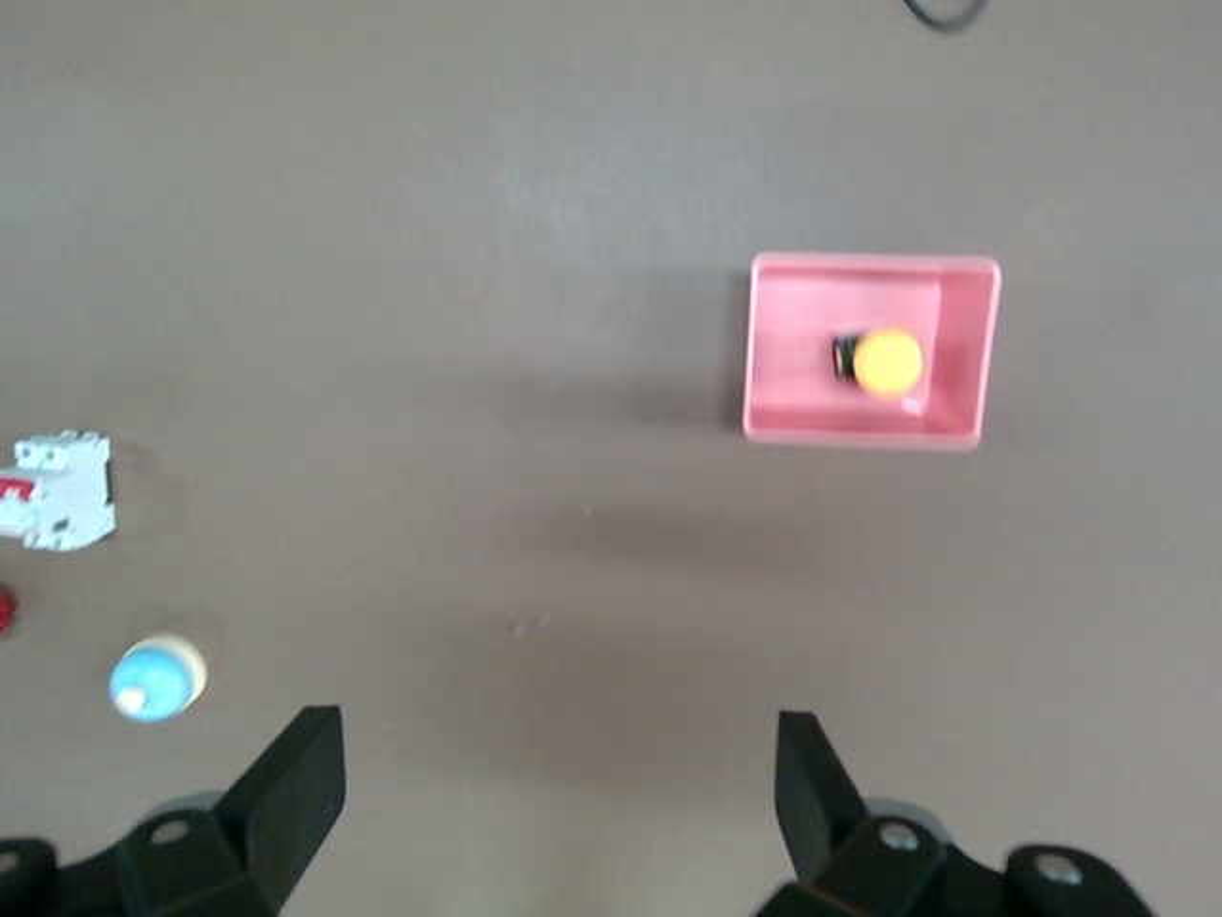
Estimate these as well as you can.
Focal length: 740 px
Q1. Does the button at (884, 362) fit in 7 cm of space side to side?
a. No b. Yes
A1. b

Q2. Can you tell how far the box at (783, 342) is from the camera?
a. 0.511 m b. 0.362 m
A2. a

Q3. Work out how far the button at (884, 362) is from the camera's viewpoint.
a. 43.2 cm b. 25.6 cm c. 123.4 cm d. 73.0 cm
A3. a

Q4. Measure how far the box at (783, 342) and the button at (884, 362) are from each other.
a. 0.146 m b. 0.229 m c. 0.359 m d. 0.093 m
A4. d

